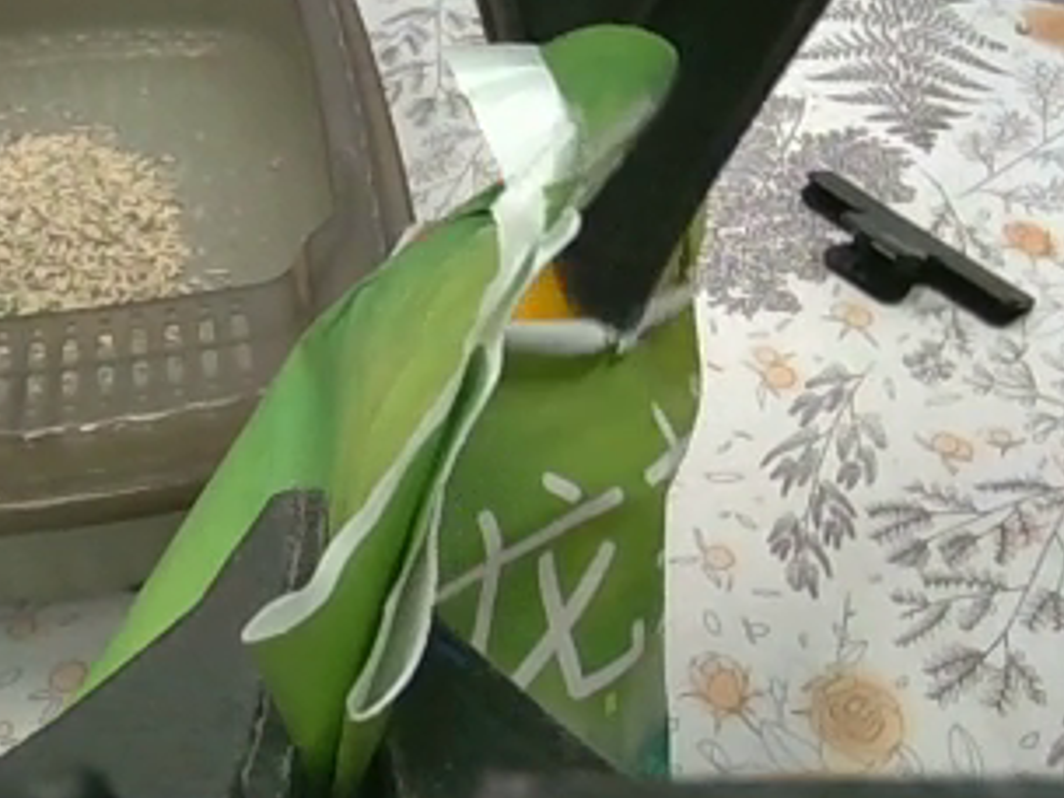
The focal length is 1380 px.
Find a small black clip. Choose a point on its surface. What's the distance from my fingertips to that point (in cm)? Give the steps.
Where the fingertips would meet: pixel (330, 532), depth ≈ 14.9 cm
Small black clip: pixel (887, 257), depth ≈ 53.0 cm
Ahead = object depth - fingertip depth = 53.0 - 14.9 = 38.1 cm
Right of the fingertips ≈ 21.2 cm
Down from the fingertips ≈ -6.0 cm
Distance = √(ahead² + right² + down²) = √(38.1² + 21.2² + (-6.0)²) = 44.0 cm
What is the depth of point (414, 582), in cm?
9.8
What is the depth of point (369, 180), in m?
0.439
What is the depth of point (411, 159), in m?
0.592
